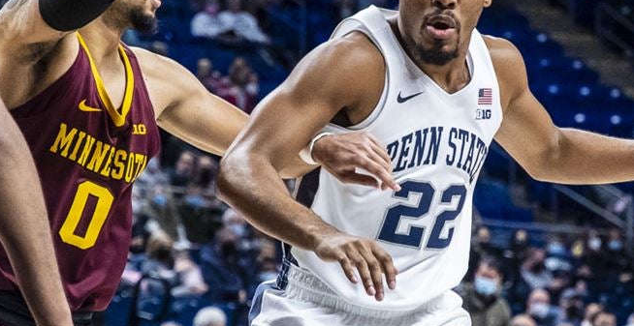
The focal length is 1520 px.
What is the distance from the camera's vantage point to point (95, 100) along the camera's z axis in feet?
13.9

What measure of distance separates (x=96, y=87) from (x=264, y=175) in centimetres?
53

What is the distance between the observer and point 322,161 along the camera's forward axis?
4.19 metres

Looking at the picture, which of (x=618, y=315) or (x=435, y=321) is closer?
(x=435, y=321)

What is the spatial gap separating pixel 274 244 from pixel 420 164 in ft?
22.3

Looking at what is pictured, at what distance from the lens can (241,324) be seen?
9945mm

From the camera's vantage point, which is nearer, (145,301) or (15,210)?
(15,210)

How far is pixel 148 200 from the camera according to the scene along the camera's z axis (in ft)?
37.1

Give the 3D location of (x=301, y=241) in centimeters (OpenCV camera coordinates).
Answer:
(-4, 21, 402)

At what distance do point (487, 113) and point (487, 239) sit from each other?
8154 mm

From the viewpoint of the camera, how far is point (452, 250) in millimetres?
4719

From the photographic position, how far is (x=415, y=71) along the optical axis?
470 cm

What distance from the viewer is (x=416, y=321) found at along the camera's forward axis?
15.2ft

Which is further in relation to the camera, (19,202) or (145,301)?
(145,301)

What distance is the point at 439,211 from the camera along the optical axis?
4631 millimetres

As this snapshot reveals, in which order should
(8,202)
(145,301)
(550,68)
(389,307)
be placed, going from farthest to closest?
(550,68)
(145,301)
(389,307)
(8,202)

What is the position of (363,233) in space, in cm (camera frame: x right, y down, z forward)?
(14, 21, 461)

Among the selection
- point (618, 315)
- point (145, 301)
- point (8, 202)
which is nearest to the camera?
point (8, 202)

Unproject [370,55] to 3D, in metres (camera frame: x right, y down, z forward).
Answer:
(0.16, -0.33, 4.62)

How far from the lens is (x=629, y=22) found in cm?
1941

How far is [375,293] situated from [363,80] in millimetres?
1036

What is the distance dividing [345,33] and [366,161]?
2.49ft

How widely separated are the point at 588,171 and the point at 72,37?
1961 mm
